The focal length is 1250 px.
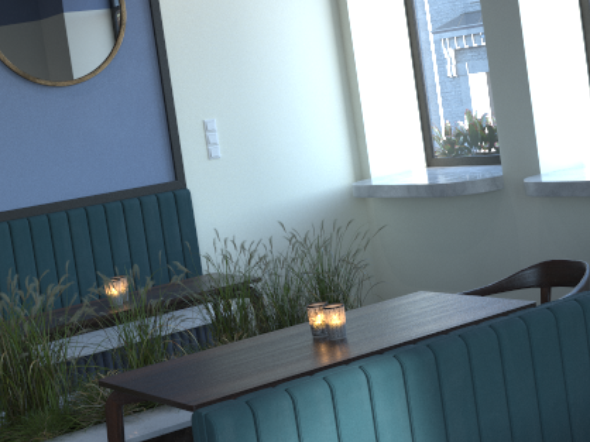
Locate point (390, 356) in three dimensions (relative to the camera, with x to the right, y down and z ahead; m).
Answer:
(0.25, 0.35, 3.21)

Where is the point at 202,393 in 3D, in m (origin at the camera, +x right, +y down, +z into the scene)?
(-0.28, 0.54, 3.99)

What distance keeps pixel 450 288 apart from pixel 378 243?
0.75 metres

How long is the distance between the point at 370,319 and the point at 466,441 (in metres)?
1.47

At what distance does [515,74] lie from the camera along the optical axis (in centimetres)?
690

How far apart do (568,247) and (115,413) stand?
3217 millimetres

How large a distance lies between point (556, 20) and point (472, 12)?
1.00 metres

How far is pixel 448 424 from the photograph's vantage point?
327cm

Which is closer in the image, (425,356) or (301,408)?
(301,408)

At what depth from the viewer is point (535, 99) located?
6.85 meters

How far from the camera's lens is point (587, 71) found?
23.2ft

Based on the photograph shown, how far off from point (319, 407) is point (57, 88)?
453cm

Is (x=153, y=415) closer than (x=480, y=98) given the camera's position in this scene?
Yes

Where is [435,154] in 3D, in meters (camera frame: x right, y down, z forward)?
(0.95, -0.45, 8.42)

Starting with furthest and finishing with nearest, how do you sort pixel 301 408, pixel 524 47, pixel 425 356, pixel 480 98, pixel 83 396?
1. pixel 480 98
2. pixel 524 47
3. pixel 83 396
4. pixel 425 356
5. pixel 301 408

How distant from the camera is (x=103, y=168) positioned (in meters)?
7.35

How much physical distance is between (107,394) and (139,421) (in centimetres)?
16

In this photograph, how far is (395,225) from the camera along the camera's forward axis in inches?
319

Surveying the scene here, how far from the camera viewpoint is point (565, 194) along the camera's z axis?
6.32 meters

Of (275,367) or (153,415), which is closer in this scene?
(275,367)

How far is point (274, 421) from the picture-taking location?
298 centimetres

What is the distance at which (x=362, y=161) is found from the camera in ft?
27.2

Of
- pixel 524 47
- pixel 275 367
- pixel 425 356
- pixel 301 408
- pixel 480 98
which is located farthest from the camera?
pixel 480 98
